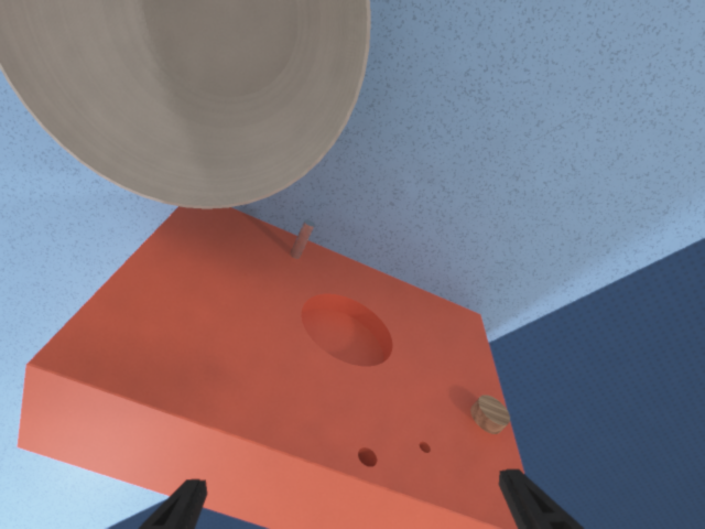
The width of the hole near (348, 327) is 4.9 cm.
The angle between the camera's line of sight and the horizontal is 59 deg.
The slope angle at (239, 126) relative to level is 50 deg.
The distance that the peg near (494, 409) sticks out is 0.7 cm.
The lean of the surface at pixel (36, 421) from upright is 90 deg.
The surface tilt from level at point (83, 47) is 55 deg.
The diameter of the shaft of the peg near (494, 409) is 1.7 cm.
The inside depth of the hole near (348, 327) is 1.1 cm.
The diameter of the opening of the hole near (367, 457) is 0.8 cm.
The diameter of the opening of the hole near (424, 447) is 0.5 cm.
